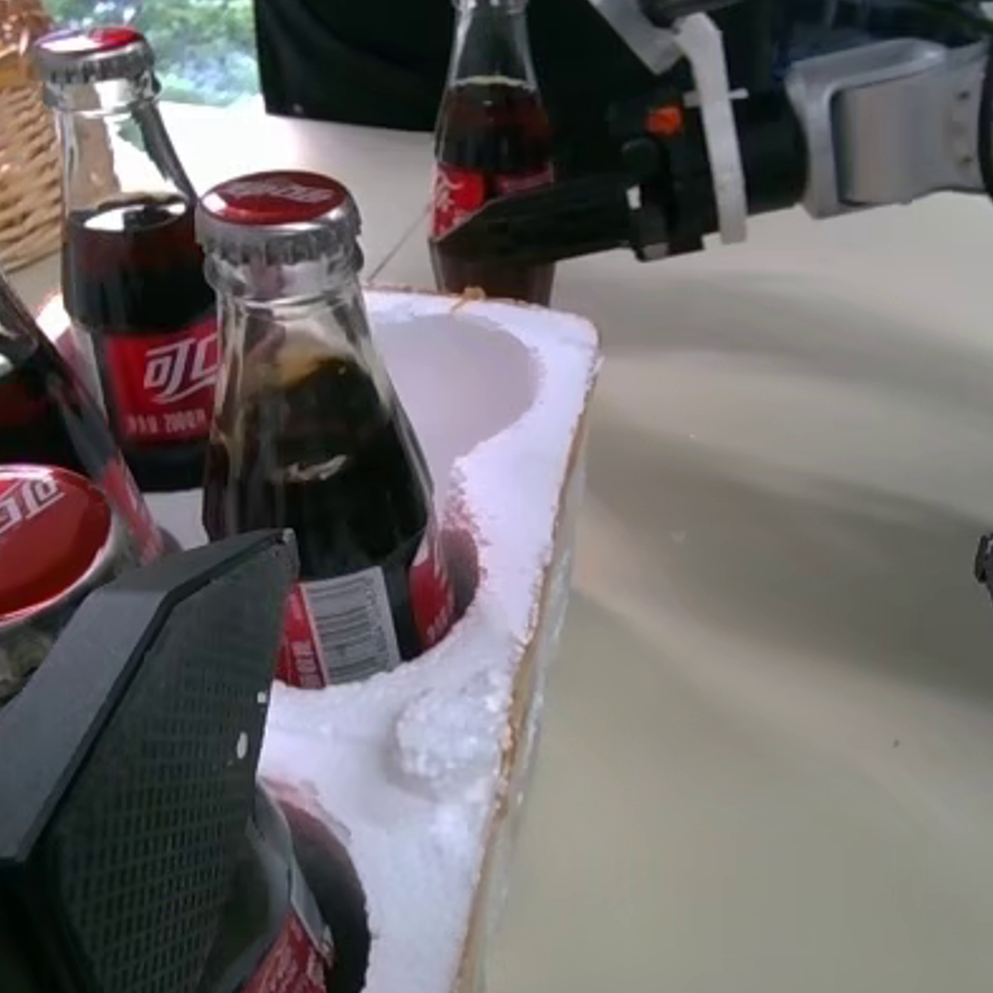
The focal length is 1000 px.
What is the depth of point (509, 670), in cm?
18.9
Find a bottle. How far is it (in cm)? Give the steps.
Location: (140, 306)
Edge pixels: (88, 32), (175, 488)
Size in the image = sqrt((175 - 88)^2 + (488 - 32)^2) = 464 px
True size ≈ 12.0 cm
Depth = focal length * true size / size in the image = 1000 * 12.0 / 464 = 25.9 cm
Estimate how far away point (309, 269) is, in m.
0.17
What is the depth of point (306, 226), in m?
0.17
